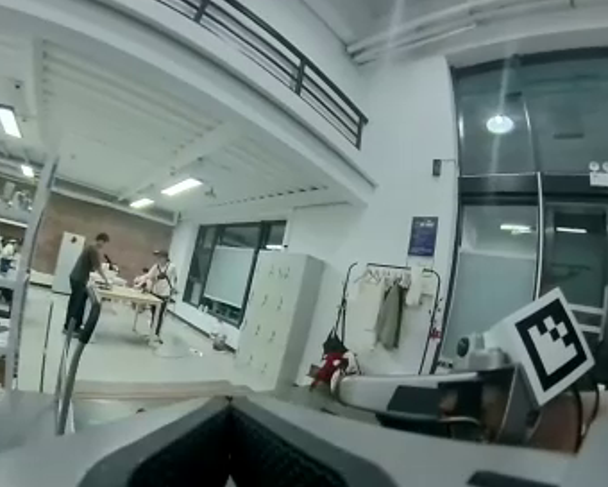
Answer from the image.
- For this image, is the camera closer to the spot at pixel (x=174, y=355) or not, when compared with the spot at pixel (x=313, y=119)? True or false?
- false
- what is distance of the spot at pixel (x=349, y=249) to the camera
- 3.64 m
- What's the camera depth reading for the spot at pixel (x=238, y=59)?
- 1.91 m
